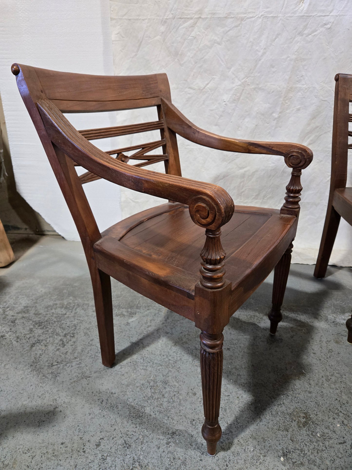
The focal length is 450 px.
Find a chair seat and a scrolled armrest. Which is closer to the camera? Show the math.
Chair seat: pixel (179, 247), depth ≈ 112.4 cm
Scrolled armrest: pixel (137, 178), depth ≈ 90.7 cm
Compare the depths: 90.7 < 112.4
Closer: scrolled armrest
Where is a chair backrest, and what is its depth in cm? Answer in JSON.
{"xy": [97, 101], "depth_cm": 116.9}
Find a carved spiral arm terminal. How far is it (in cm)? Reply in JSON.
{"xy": [212, 241], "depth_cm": 84.3}
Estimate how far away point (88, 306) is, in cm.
161.9
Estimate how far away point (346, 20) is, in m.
1.630
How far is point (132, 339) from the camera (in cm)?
144.5
